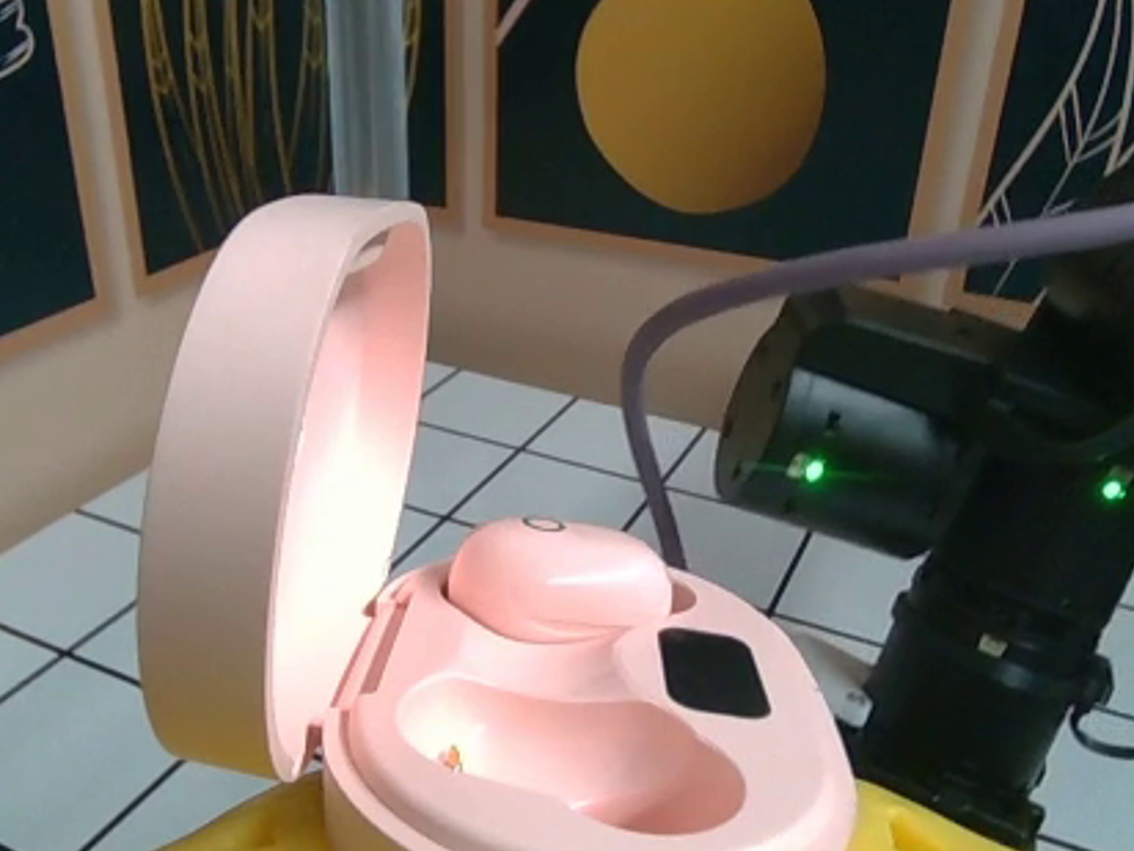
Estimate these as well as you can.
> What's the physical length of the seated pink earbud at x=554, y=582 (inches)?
0.8 in
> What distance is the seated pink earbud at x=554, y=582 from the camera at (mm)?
95 mm
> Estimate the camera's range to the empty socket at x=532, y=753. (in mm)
82 mm
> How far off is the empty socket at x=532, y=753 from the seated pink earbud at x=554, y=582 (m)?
0.017 m
